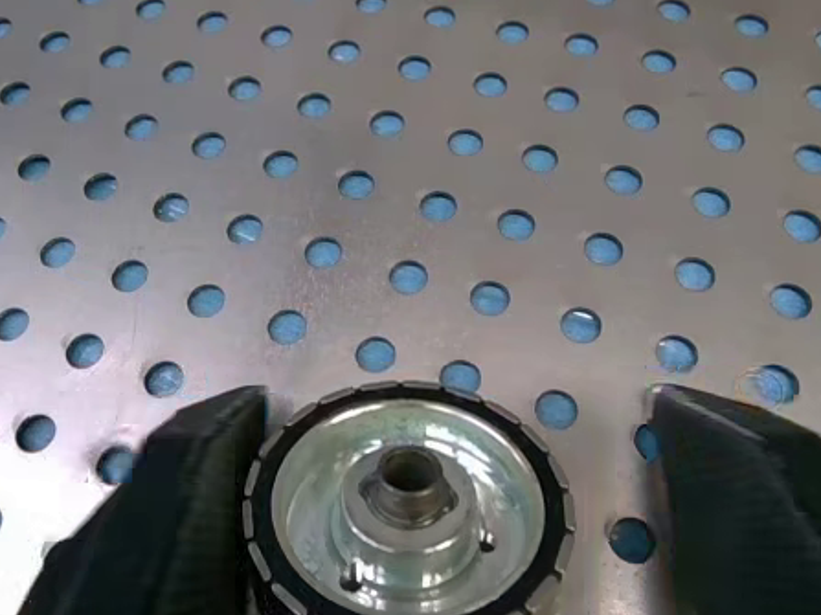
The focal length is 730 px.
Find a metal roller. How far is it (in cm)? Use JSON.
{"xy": [408, 511], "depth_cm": 8.2}
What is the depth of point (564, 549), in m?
0.08
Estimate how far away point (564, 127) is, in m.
0.14
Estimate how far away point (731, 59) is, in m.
0.15
